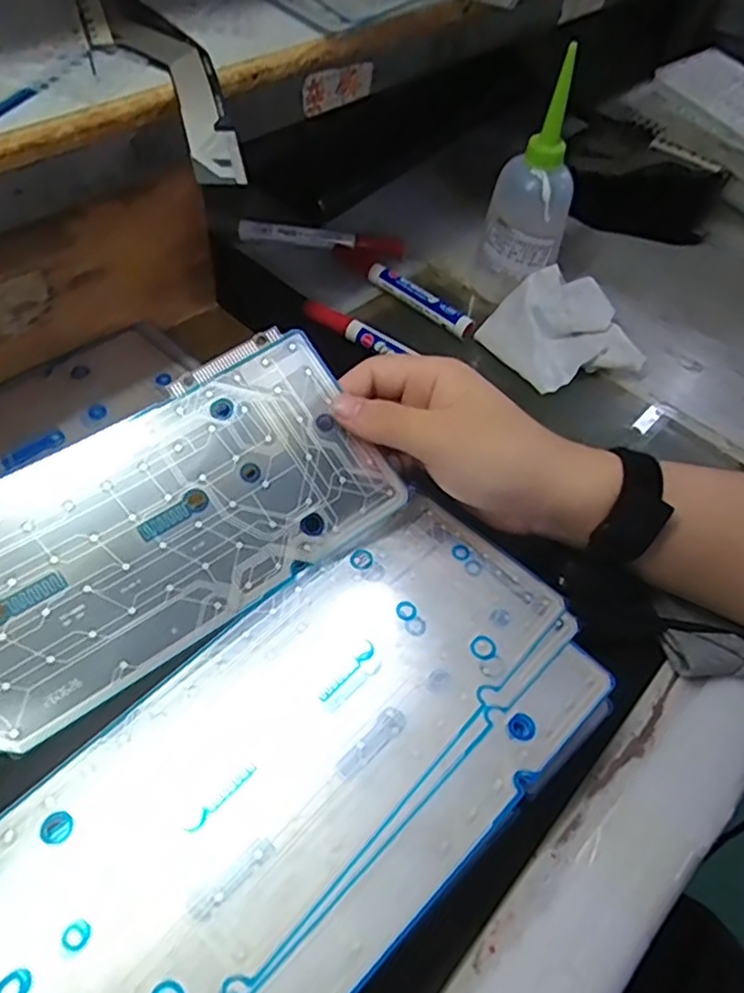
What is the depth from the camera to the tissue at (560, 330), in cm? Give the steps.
Edges: (530, 274), (637, 373)
Real span parallel to the image plane ≈ 11.0 cm
Span in the image = √((637 - 530)² + (373 - 274)²) = 146 px
Focal length ≈ 660 px
Distance from the camera = focal length × real span / span in the image = 660 × 11.0 / 146 = 49.7 cm
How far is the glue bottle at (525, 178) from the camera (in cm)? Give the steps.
Edges: (575, 40), (498, 303)
Real span parallel to the image plane ≈ 20.2 cm
Span in the image = √((575 - 498)² + (303 - 40)²) = 274 px
Distance from the camera = focal length × real span / span in the image = 660 × 20.2 / 274 = 48.7 cm
